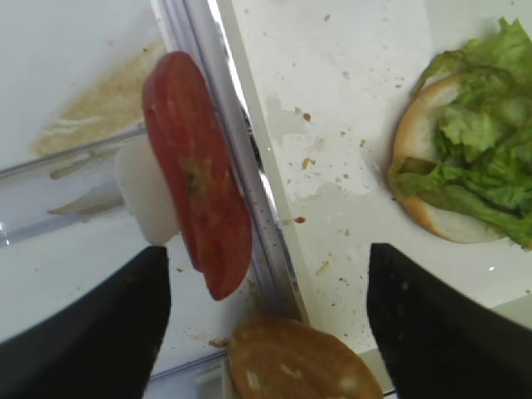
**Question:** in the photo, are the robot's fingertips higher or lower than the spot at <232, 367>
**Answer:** higher

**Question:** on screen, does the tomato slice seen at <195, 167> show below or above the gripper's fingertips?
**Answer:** above

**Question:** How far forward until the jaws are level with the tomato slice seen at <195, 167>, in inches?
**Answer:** 1.1

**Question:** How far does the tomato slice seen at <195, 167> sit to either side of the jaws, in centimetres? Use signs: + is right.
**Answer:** -2.5

